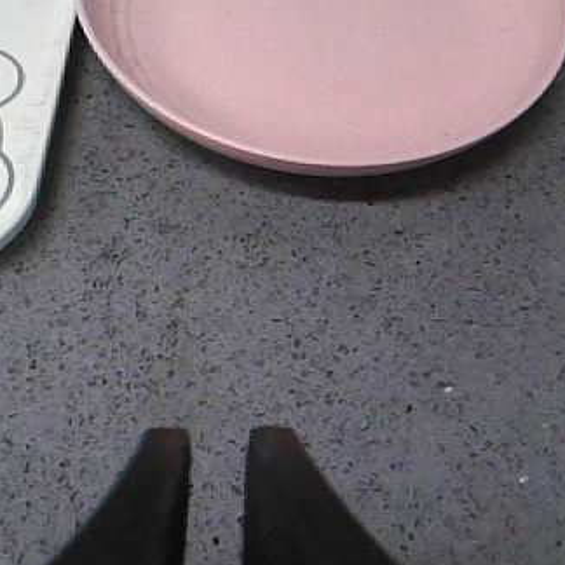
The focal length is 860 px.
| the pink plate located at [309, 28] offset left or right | Right: 0.040 metres |
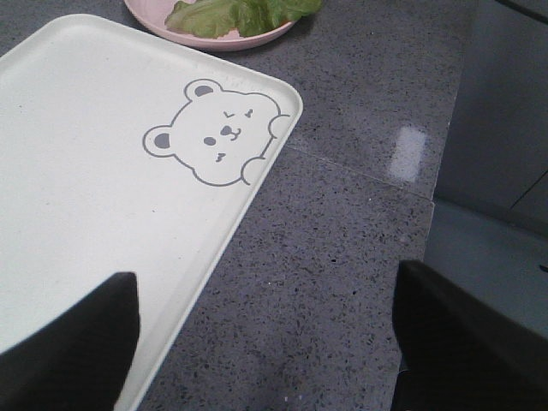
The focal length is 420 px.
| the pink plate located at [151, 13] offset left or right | Left: 0.111 metres |
